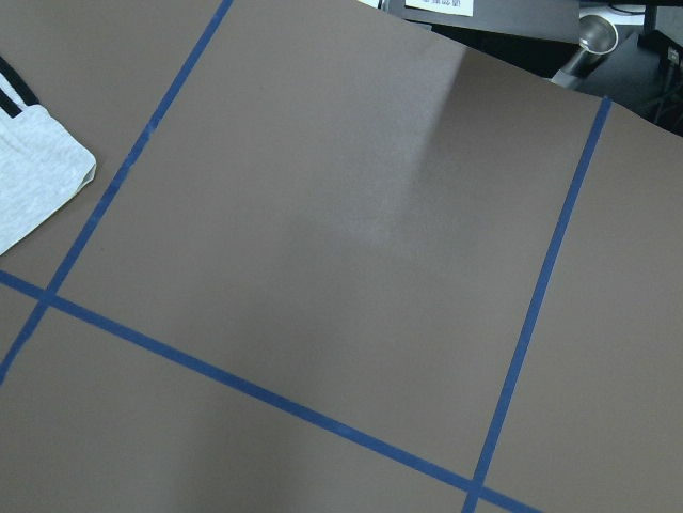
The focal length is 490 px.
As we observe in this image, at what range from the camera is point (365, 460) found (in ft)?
1.364

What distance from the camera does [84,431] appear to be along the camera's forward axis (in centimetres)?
40.4

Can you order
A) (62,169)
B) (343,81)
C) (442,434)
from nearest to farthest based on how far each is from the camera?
1. (442,434)
2. (62,169)
3. (343,81)

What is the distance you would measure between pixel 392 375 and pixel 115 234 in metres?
0.278

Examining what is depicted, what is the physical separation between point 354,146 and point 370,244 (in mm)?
100

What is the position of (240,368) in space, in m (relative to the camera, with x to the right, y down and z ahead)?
(-0.088, 0.098, 0.426)

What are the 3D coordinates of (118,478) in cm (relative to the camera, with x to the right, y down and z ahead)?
(-18.1, 18.0, 39.8)

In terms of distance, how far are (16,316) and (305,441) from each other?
0.884 ft

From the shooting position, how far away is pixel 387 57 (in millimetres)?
511

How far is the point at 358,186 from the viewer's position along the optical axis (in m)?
0.475

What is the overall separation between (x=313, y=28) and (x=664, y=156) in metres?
0.387

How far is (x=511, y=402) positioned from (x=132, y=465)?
12.79 inches

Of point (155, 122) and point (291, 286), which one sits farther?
point (155, 122)

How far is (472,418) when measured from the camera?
16.95 inches

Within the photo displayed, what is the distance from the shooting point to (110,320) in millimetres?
427

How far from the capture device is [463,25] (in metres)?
0.567

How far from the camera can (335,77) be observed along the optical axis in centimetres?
50.1

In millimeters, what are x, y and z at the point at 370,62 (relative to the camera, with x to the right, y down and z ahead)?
(29, -198, 508)

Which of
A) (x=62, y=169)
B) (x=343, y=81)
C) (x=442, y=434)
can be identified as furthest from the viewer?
(x=343, y=81)

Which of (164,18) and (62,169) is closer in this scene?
(62,169)

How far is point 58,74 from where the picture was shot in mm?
480

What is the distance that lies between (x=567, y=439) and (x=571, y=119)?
0.315 metres
